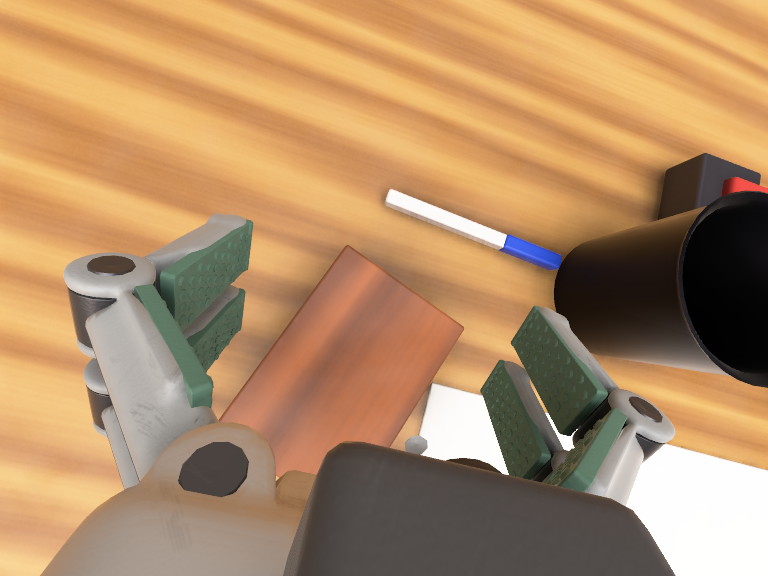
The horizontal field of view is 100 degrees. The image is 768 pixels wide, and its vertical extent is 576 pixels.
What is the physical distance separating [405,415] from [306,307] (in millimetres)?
86

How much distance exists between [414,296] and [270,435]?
0.11 metres

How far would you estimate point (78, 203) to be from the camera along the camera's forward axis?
0.715 ft

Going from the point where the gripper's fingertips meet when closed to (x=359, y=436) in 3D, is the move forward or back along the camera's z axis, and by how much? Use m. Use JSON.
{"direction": "forward", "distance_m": 0.050}

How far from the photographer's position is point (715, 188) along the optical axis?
25.4 centimetres

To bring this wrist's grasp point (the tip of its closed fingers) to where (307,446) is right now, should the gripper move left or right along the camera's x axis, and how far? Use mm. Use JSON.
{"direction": "left", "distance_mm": 42}

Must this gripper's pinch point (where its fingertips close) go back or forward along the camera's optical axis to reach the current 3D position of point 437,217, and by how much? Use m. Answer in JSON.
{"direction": "forward", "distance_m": 0.108}

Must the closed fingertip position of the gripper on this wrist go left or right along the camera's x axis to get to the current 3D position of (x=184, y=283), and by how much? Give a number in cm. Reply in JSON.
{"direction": "left", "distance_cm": 4.9}

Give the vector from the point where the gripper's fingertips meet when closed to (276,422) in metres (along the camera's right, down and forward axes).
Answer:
(-0.059, 0.063, 0.044)

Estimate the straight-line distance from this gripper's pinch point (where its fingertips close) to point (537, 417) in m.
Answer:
0.07

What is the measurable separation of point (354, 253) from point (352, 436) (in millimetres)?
106

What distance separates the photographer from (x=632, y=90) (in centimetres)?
29.2

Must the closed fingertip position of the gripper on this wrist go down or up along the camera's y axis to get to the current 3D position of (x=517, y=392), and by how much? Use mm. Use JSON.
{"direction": "down", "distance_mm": 29}

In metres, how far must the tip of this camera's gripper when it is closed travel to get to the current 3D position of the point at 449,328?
0.08

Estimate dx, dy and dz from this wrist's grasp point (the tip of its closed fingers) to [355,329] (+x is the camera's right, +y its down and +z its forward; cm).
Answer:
(-1.6, 1.3, 5.5)

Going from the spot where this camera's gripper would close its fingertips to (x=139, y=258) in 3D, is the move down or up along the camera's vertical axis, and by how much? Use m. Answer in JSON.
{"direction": "up", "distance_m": 0.019}

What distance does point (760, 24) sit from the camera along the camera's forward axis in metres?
0.32

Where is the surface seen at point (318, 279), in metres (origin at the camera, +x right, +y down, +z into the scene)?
(-0.048, -0.006, 0.237)

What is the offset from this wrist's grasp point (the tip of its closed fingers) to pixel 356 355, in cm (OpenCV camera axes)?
(-1.5, 2.8, 5.3)

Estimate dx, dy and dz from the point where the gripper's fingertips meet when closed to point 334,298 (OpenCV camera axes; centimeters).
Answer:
(-2.8, -0.6, 5.4)
